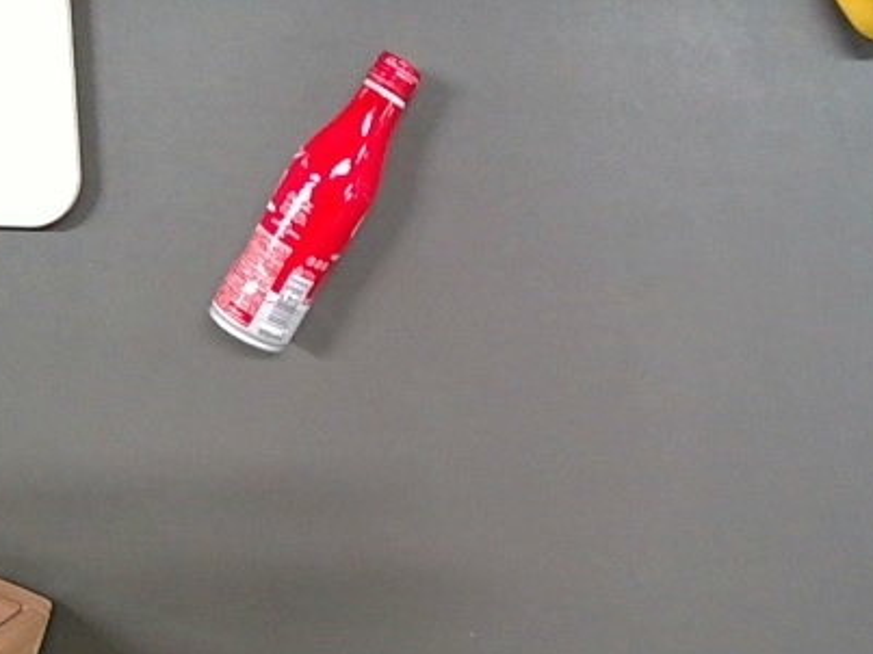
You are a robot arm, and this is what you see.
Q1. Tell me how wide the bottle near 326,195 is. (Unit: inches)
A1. approx. 2.0 inches

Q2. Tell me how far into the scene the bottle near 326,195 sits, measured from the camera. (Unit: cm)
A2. approx. 47.8 centimeters

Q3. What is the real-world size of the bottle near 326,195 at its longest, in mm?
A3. approx. 184 millimeters

